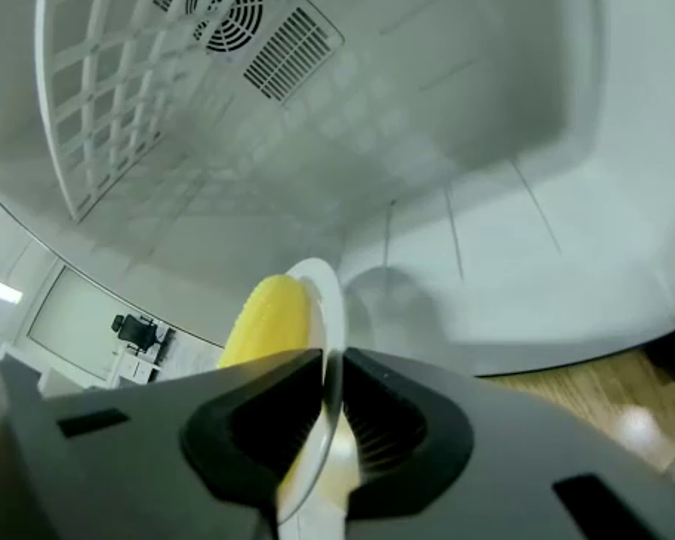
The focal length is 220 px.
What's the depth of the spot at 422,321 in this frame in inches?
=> 5.9 in or so.
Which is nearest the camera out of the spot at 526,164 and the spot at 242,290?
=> That would be the spot at 526,164.
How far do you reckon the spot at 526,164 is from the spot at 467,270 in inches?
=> The distance is about 4.0 in.
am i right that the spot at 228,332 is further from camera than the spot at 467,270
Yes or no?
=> yes
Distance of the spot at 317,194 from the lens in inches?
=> I'd say 11.3 in.
